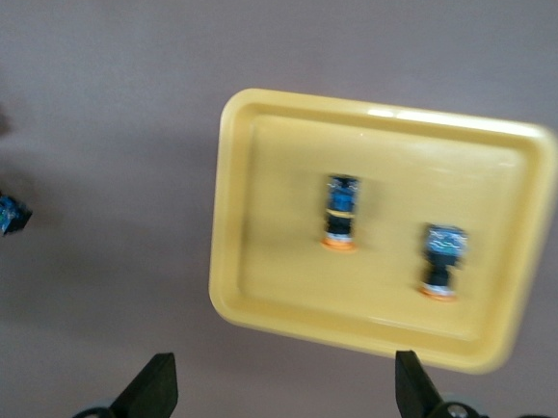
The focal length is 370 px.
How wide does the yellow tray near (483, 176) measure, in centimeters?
35.1

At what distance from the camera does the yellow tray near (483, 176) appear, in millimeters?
381

